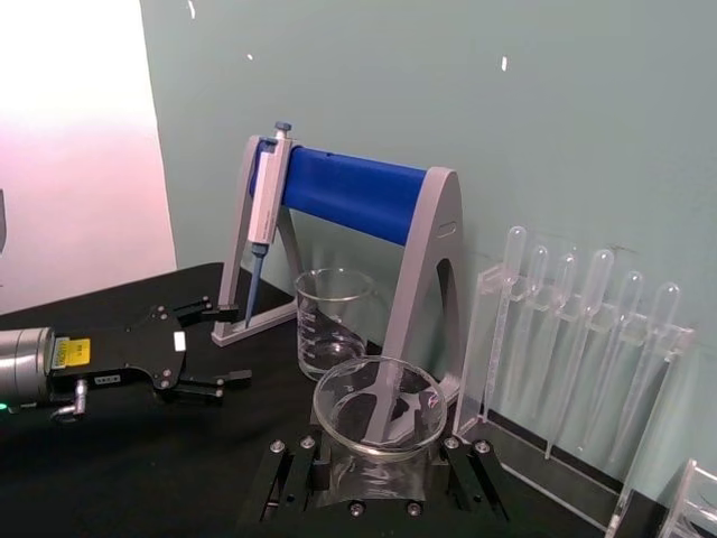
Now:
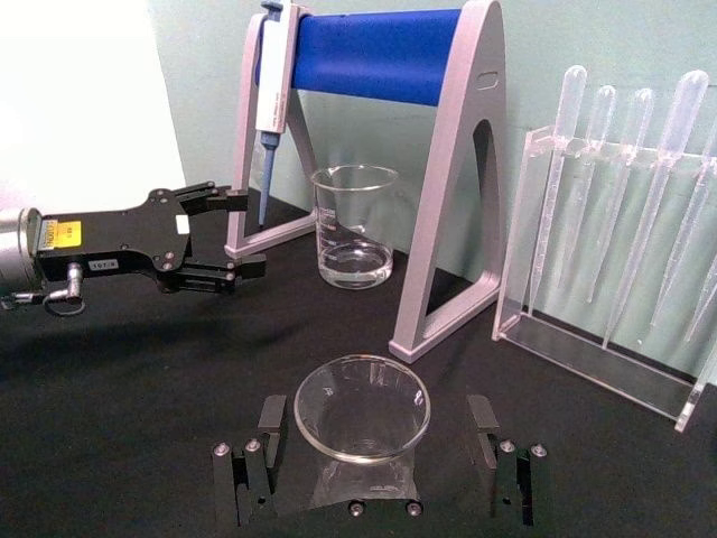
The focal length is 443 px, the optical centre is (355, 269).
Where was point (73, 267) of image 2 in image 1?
[80, 383]
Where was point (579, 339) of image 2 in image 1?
[528, 445]
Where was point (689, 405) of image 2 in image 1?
[616, 517]
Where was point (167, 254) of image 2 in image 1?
[165, 372]
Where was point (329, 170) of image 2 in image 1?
[312, 272]
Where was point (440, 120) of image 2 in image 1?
[408, 256]
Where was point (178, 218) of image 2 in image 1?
[176, 334]
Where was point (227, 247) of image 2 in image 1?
[214, 334]
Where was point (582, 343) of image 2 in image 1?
[530, 450]
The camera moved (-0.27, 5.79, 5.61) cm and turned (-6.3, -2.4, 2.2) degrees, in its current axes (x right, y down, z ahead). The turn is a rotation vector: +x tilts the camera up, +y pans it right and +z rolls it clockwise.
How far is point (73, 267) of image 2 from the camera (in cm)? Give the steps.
Match in image 1: (80, 383)
Lens distortion: small
Without the rotation = (80, 383) rotated by (6.3, 2.4, -2.2) degrees = (114, 340)
Disparity in y = 340 - 267 = 73 px
Pixels from centre = 340 - 269 = 71 px
Depth = (focal length * move down - pixels from centre * move ahead) / disparity = (443 * 5.79 - 71 * 5.61) / 73 = (2564.97 - 398.31) / 73 = 2166.66 / 73 = 29.7 cm
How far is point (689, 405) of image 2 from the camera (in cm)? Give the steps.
Match in image 1: (616, 517)
Lens distortion: small
Without the rotation = (616, 517) rotated by (6.3, 2.4, -2.2) degrees = (635, 452)
Disparity in x = 635 - 689 = -54 px
Pixels from centre = 635 - 355 = 280 px
Depth = (focal length * move right - pixels from centre * move ahead) / disparity = (443 * (-0.27) - 280 * 5.61) / (-54) = (-119.61 - 1570.8) / (-54) = -1690.41 / (-54) = 31.3 cm
